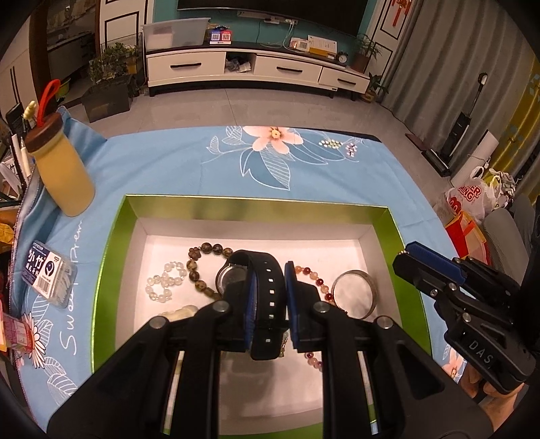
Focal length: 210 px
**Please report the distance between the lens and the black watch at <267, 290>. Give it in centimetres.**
~10.2 centimetres

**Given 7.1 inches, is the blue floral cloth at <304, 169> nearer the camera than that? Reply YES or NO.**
NO

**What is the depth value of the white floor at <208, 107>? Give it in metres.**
~1.256 metres

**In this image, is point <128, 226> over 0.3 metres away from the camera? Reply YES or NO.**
NO

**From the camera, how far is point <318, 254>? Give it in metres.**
~0.238 metres

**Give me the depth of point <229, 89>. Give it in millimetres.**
~1465 millimetres

